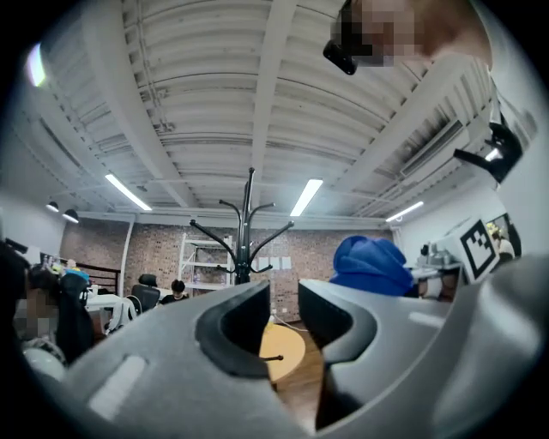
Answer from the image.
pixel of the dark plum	not in frame
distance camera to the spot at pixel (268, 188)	2.49 metres
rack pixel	(246, 225)
